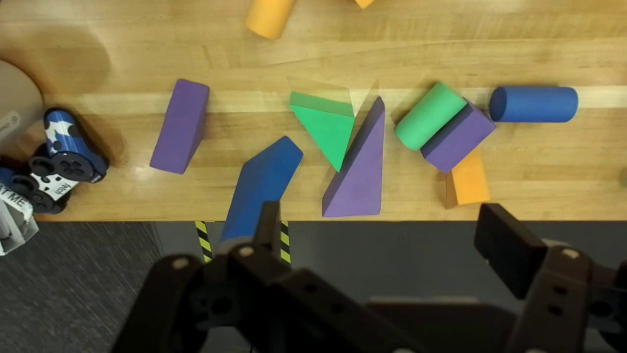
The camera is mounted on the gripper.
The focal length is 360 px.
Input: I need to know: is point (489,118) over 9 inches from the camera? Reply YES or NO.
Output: YES
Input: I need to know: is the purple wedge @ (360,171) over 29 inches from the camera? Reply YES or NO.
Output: NO
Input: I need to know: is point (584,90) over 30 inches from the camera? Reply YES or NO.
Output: NO
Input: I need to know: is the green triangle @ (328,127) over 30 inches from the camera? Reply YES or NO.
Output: NO
